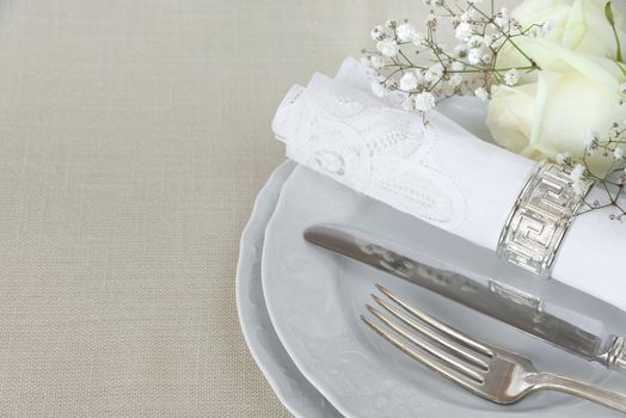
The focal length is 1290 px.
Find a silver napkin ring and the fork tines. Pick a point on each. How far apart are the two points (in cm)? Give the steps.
Silver napkin ring: at (540, 219), depth: about 49.5 cm
Fork tines: at (429, 340), depth: about 48.7 cm
Difference in the image plane: about 6.3 cm
Depth difference = 49.5 - 48.7 = 0.8 cm
Straight-line distance = sqrt(difference in the image plane^2 + depth difference^2) = sqrt(6.3^2 + 0.8^2) = 6.4 cm
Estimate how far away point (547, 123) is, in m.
0.506
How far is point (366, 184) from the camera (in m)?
0.526
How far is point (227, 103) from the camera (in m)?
0.595
